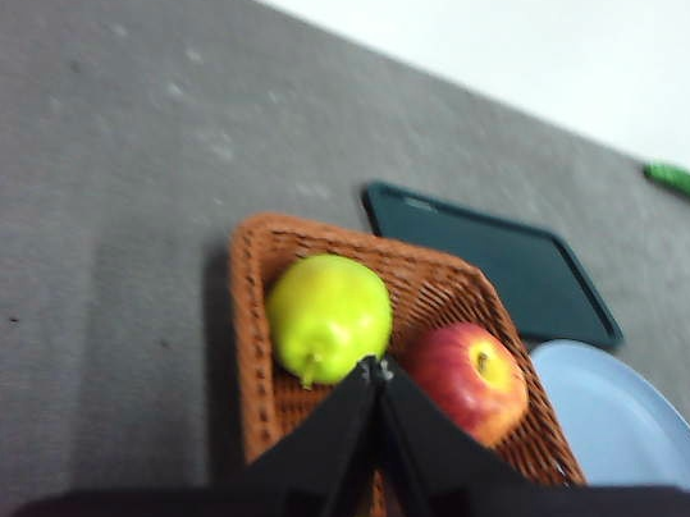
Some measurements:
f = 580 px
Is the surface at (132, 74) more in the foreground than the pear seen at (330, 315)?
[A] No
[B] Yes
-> A
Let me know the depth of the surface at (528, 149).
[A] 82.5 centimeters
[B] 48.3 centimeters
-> A
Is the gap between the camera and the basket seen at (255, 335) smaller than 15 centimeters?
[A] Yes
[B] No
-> B
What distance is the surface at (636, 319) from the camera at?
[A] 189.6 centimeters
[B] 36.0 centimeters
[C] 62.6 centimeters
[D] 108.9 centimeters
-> C
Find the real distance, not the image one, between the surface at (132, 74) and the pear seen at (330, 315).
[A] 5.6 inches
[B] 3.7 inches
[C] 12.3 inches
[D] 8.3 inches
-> C
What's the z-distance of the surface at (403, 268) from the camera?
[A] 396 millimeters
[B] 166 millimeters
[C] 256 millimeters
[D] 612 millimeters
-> A
